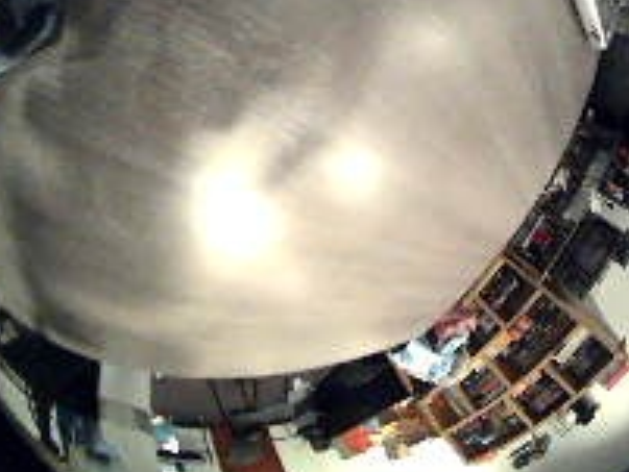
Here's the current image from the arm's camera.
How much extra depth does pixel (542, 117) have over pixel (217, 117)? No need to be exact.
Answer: 77 mm behind.
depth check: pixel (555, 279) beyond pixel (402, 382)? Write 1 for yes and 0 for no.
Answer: 0
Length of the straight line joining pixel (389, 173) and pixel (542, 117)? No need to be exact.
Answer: Somewhere around 273 mm.
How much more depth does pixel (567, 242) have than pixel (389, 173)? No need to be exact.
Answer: Around 835 mm deeper.
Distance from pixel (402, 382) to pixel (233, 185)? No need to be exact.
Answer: 2652 mm
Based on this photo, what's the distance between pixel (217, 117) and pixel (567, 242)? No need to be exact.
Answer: They're about 1921 mm apart.
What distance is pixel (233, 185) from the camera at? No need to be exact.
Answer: Around 153 mm.
